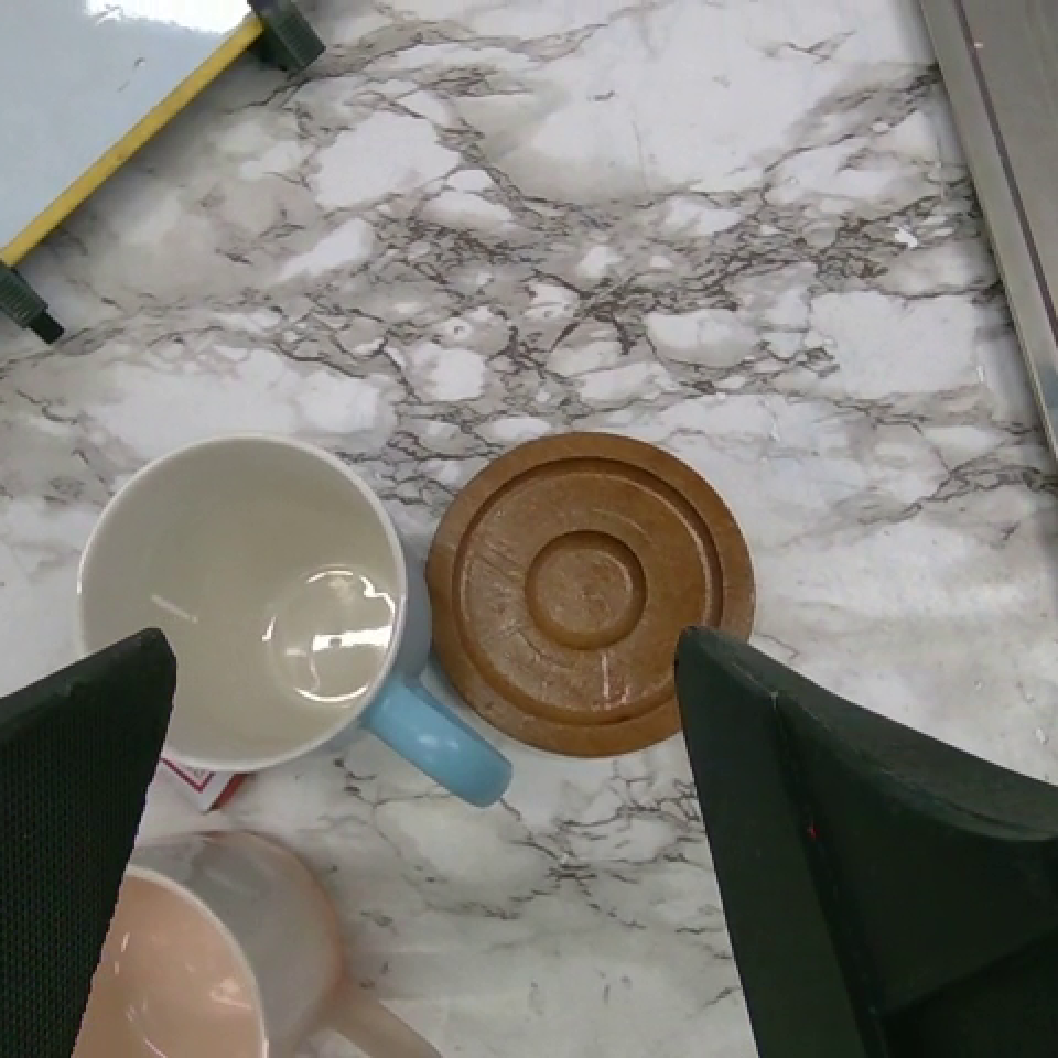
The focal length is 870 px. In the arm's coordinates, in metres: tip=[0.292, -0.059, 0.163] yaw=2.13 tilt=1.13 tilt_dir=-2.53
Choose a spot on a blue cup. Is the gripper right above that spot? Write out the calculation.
Blue cup: pixel (245, 596)
Going straight down, the gripper lands at: (494, 702)
Error right in the image ~ -0.081 m
Error up in the image ~ 0.035 m
Image right, in the arm's axes = (cos(yaw), sin(yaw)) = (cos(2.13), sin(2.13)) = (-0.531, 0.848)
Image up, in the arm's axes = (-sin(yaw), cos(yaw)) = (-0.848, -0.531)
Move = error right * image right + error up * image up = -0.081 * (-0.531, 0.848) + 0.035 * (-0.848, -0.531) = (0.013, -0.087) m
Target = tip + move = (0.292, -0.059) + (0.013, -0.087) = (0.305, -0.146) m
Distance to move = sqrt(0.013**2 + (-0.087)**2) = 0.088 m
Lined up (within 0.02 m)? 0.088 >= 0.02, so no
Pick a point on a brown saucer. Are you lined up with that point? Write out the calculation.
Brown saucer: pixel (589, 591)
Going straight down, the gripper lands at: (494, 702)
Error right in the image ~ 0.032 m
Error up in the image ~ 0.036 m
Image right, in the arm's axes = (cos(yaw), sin(yaw)) = (cos(2.13), sin(2.13)) = (-0.531, 0.848)
Image up, in the arm's axes = (-sin(yaw), cos(yaw)) = (-0.848, -0.531)
Move = error right * image right + error up * image up = 0.032 * (-0.531, 0.848) + 0.036 * (-0.848, -0.531) = (-0.048, 0.008) m
Target = tip + move = (0.292, -0.059) + (-0.048, 0.008) = (0.244, -0.051) m
Distance to move = sqrt((-0.048)**2 + 0.008**2) = 0.049 m
Lined up (within 0.02 m)? 0.049 >= 0.02, so no
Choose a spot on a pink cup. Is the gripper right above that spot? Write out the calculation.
Pink cup: pixel (184, 981)
Going straight down, the gripper lands at: (494, 702)
Error right in the image ~ -0.107 m
Error up in the image ~ -0.090 m
Image right, in the arm's axes = (cos(yaw), sin(yaw)) = (cos(2.13), sin(2.13)) = (-0.531, 0.848)
Image up, in the arm's axes = (-sin(yaw), cos(yaw)) = (-0.848, -0.531)
Move = error right * image right + error up * image up = -0.107 * (-0.531, 0.848) + (-0.090) * (-0.848, -0.531) = (0.133, -0.043) m
Target = tip + move = (0.292, -0.059) + (0.133, -0.043) = (0.425, -0.102) m
Distance to move = sqrt(0.133**2 + (-0.043)**2) = 0.140 m
Lined up (within 0.02 m)? 0.140 >= 0.02, so no
